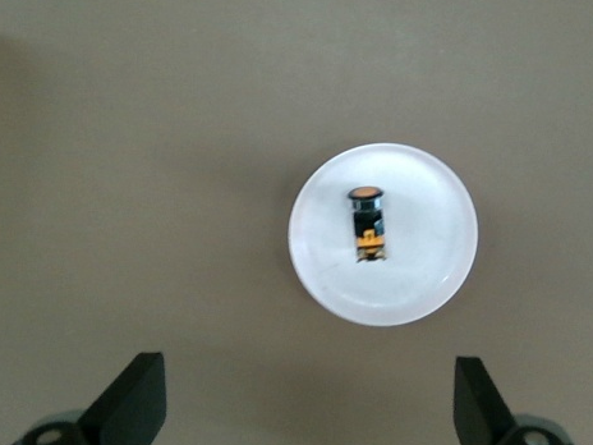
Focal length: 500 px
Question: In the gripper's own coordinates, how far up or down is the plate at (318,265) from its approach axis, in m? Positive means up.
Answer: -0.057

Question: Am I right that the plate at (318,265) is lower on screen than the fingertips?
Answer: no

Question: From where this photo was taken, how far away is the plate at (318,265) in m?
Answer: 0.504

